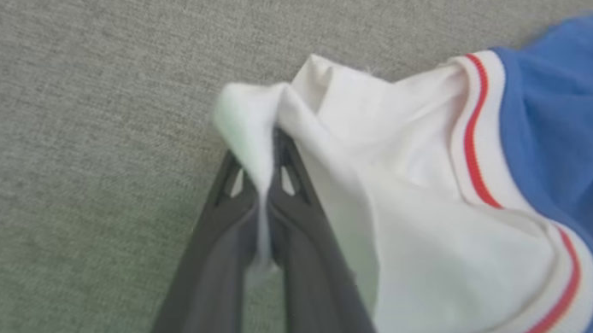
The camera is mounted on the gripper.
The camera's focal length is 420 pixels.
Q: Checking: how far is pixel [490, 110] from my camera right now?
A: 14.6 centimeters
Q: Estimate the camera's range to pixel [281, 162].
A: 9.3 centimeters
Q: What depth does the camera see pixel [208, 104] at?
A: 12.4 centimeters
